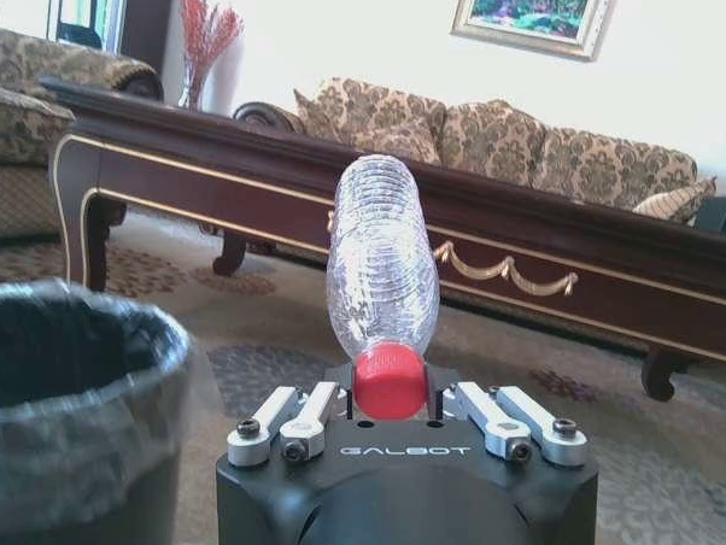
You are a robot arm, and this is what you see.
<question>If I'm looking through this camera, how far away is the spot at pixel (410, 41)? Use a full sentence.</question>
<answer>In camera coordinates, the spot at pixel (410, 41) has a depth of 2.76m.</answer>
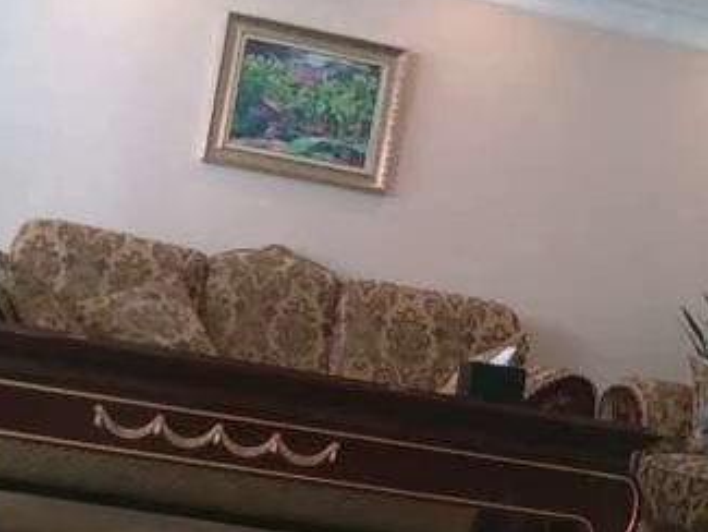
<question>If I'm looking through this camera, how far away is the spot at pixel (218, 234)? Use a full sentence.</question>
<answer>In camera coordinates, the spot at pixel (218, 234) has a depth of 3.69m.</answer>
